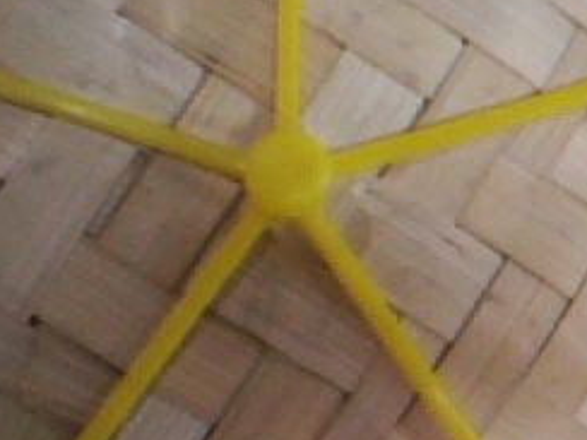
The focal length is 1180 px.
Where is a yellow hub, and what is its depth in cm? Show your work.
Position in the image: (289, 159)
Edge pixels: (288, 128), (288, 217)
Span in the image = 217 − 128 = 89 px
Real span ≈ 1.5 cm
Depth = focal length × real span ÷ span in the image = 1180 × 1.5 ÷ 89 = 19.9 cm
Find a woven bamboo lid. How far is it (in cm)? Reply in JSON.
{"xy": [37, 301], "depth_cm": 19.8}
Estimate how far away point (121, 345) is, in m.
0.20
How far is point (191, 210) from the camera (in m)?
0.20
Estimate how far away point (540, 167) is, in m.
0.21
